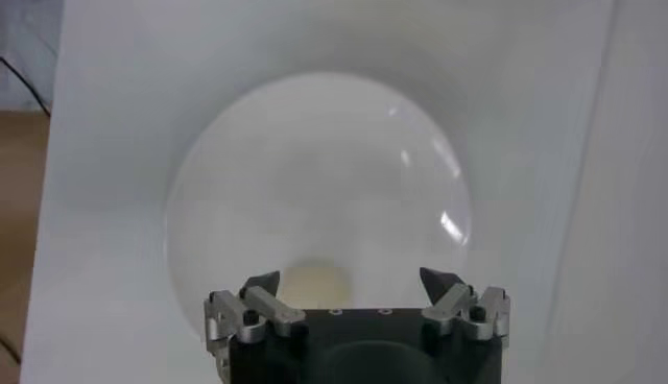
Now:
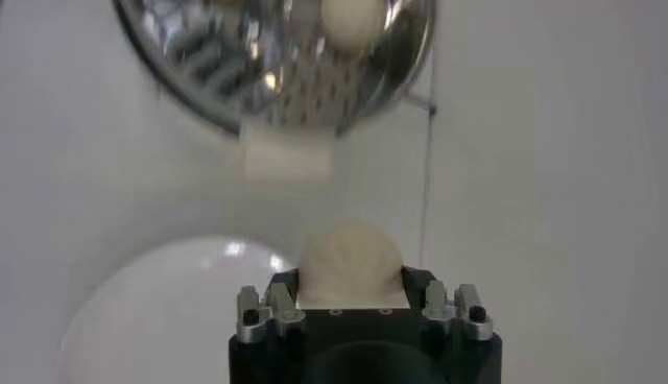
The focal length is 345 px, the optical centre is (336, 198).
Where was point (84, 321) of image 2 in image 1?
[195, 162]
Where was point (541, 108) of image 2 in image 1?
out of view
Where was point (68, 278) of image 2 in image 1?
[176, 110]
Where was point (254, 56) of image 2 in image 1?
out of view
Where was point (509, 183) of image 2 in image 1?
out of view
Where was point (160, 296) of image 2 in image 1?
[280, 150]
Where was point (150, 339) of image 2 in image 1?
[266, 202]
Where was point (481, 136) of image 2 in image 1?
out of view
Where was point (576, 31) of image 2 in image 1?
out of view
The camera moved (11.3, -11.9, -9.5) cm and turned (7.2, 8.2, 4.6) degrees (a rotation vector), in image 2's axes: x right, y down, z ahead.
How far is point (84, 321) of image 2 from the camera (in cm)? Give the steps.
In image 1: (195, 162)
Lens distortion: small
With the camera's turn undone = (195, 162) rotated by (-7.2, -8.2, -4.6) degrees = (133, 219)
Shift in y = 219 − 321 = -102 px
Pixels from centre = 219 − 198 = 21 px
Depth = (focal length × move down − pixels from centre × move ahead) / shift = (345 × (-11.9) − 21 × (-9.5)) / (-102) = (-4105.5 − (-199.5)) / (-102) = -3906 / (-102) = 38.3 cm
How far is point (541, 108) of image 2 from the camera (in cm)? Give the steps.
In image 1: out of view, so can't triangulate
Estimated depth ≈ 73.1 cm
